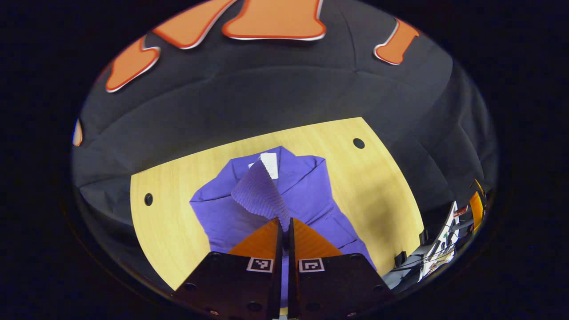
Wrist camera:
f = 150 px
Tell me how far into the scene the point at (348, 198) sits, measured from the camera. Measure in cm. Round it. 42 centimetres
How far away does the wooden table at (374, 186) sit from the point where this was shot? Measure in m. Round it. 0.44 metres
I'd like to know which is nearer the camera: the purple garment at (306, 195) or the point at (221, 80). the point at (221, 80)
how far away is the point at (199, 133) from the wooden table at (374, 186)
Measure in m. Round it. 0.62 metres
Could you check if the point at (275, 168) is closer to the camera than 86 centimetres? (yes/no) yes
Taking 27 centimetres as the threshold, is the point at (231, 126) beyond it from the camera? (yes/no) yes
